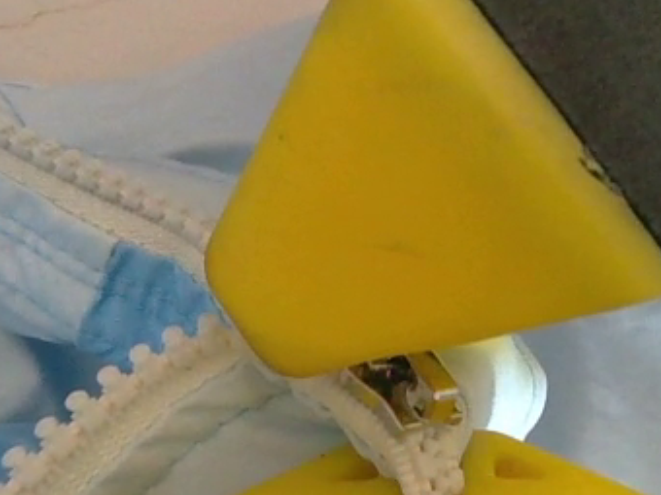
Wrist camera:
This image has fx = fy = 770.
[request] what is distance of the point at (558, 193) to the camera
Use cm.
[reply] 5.1 centimetres.
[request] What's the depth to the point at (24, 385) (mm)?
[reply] 162 millimetres.
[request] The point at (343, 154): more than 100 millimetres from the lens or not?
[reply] No.
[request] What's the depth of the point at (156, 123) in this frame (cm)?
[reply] 24.0 centimetres.
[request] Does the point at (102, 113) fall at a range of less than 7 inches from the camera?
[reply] No.
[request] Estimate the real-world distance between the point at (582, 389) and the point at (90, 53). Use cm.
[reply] 18.8 centimetres.
